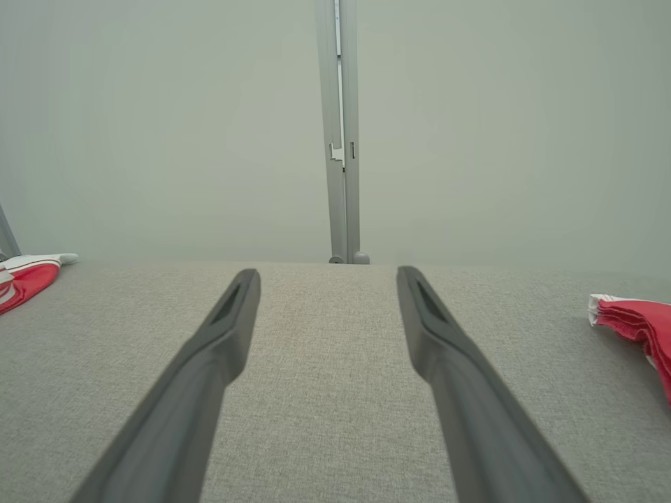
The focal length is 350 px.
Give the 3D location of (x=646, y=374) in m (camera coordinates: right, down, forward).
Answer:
(0.261, 0.103, 0.294)

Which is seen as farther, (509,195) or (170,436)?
(509,195)

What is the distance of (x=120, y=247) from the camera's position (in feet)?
3.077

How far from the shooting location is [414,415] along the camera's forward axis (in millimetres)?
262

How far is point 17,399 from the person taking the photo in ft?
0.942

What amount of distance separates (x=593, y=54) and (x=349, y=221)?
55.5 cm

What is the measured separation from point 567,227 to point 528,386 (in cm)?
60.6

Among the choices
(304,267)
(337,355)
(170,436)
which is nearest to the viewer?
(170,436)

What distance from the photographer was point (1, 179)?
902 millimetres

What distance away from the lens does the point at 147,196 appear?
863mm

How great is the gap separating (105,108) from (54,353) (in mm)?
687

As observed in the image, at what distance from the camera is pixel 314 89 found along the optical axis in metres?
0.715

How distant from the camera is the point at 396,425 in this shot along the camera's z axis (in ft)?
0.840

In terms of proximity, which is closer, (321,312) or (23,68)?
(321,312)

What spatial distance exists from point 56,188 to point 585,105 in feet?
4.143

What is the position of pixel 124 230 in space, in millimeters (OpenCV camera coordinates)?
(-581, -58, 913)

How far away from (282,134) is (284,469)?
0.673 meters

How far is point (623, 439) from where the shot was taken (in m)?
0.240

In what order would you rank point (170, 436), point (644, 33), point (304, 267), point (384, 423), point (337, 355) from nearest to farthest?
point (170, 436) → point (384, 423) → point (337, 355) → point (304, 267) → point (644, 33)

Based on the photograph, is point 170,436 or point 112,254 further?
point 112,254

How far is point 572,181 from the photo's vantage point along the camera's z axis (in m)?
0.720

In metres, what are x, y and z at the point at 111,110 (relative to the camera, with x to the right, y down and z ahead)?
(-0.536, -0.340, 0.786)

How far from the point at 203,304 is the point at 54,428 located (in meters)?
0.184
